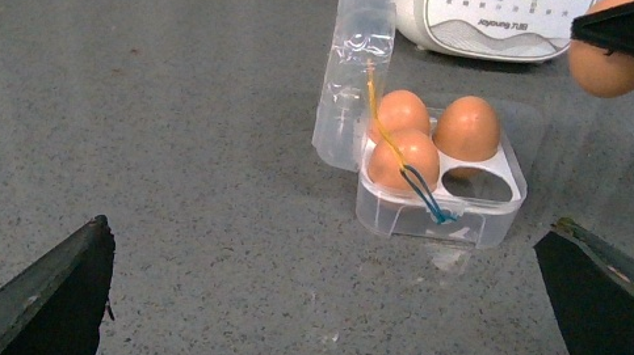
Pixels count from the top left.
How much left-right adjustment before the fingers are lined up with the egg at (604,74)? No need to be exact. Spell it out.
thirteen centimetres right
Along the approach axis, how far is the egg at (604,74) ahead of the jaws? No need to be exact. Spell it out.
thirteen centimetres
